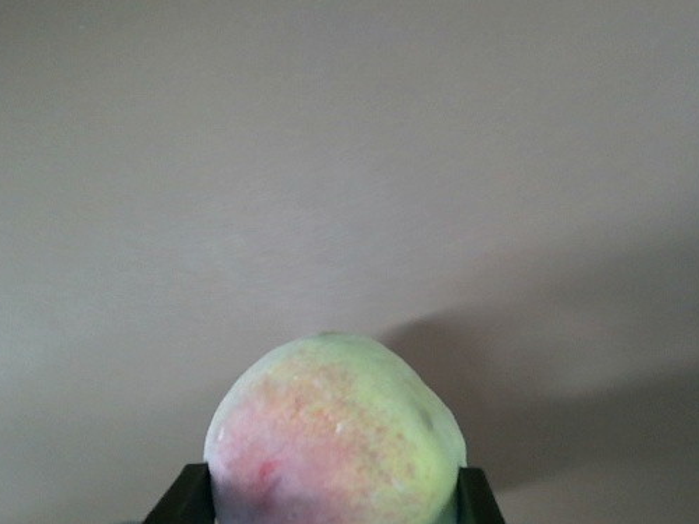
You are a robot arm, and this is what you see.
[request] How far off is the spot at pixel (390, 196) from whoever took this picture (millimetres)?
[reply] 240 millimetres.
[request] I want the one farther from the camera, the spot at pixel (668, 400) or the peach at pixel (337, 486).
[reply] The spot at pixel (668, 400).
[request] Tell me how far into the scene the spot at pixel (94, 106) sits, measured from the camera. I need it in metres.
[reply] 0.274 metres.
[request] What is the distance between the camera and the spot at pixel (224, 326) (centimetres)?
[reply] 26.0 centimetres.
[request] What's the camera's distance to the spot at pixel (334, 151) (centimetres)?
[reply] 24.6 centimetres.
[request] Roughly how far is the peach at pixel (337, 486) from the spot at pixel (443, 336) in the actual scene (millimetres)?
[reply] 120 millimetres.
